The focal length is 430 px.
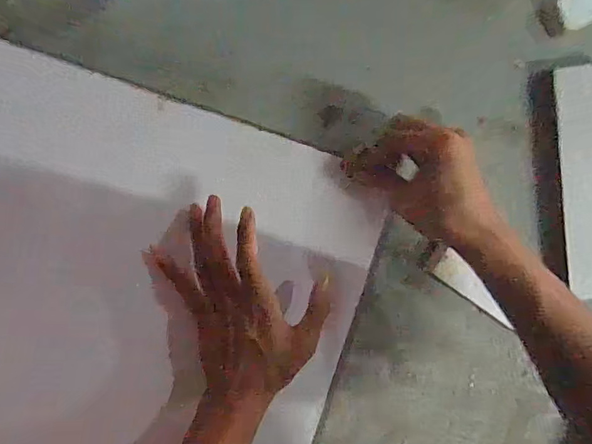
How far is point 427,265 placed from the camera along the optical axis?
43.1 centimetres

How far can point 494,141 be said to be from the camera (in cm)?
43.4

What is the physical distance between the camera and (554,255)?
1.480 feet

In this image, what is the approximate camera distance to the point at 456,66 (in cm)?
42.3

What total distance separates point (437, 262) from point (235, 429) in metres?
0.243

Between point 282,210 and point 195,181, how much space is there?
83 mm

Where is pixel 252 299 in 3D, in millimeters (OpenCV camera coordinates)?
(-35, 62, 344)

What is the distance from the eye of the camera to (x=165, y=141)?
0.355m

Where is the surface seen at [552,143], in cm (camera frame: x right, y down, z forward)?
(25.3, -7.8, 43.0)

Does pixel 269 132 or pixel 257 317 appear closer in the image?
pixel 257 317

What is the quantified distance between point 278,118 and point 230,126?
0.148 feet

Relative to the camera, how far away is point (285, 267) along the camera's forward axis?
0.398 m

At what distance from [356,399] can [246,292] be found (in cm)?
19.0

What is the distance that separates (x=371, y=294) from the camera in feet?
1.411

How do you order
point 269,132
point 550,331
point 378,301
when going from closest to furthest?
1. point 550,331
2. point 269,132
3. point 378,301

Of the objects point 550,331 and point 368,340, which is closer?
point 550,331

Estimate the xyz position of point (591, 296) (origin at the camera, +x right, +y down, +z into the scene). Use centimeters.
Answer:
(30.6, 7.7, 45.7)

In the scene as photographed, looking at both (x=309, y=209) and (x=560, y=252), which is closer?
(x=309, y=209)

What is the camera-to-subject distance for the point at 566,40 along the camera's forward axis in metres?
0.426

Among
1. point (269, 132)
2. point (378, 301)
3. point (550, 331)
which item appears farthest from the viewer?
point (378, 301)

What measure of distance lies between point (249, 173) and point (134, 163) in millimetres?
98

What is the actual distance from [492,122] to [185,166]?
0.993 ft

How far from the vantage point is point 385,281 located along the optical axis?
43.2 centimetres
